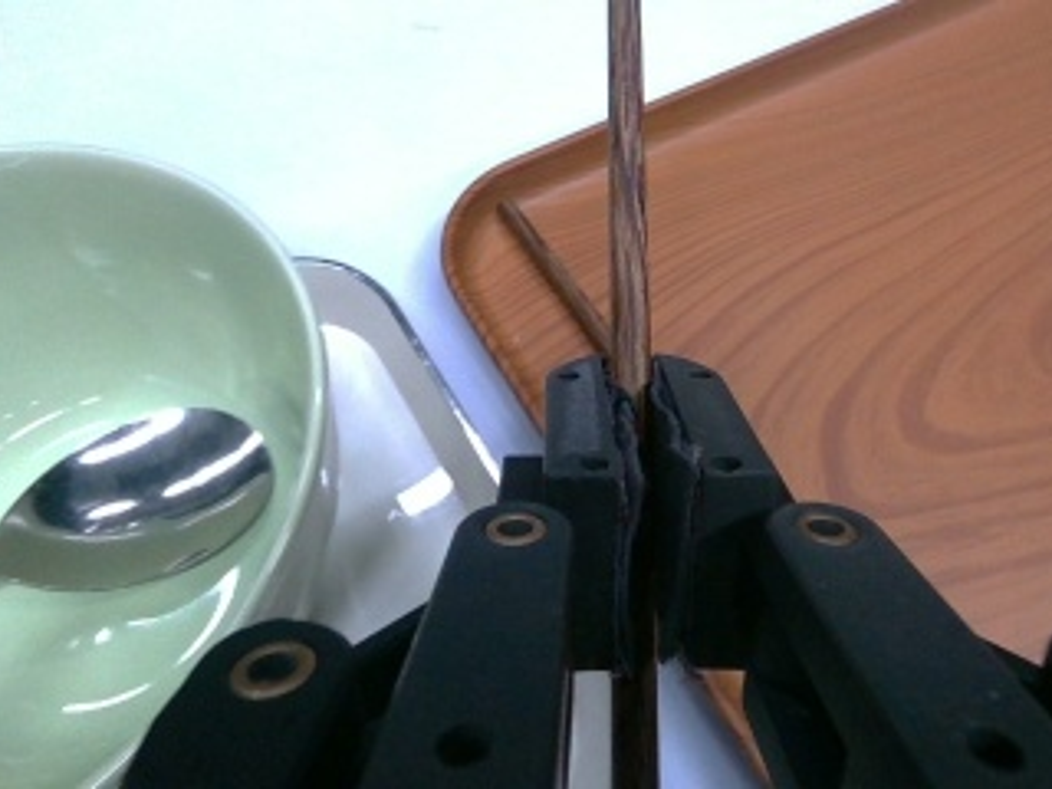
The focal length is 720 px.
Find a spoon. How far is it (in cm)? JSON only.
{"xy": [152, 498], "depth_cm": 13.6}
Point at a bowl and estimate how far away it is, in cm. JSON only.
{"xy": [83, 300], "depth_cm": 14.6}
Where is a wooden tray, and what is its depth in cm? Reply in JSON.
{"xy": [955, 189], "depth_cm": 21.4}
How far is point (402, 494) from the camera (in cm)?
16.7
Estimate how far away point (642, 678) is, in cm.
9.1
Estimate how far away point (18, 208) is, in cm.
13.2
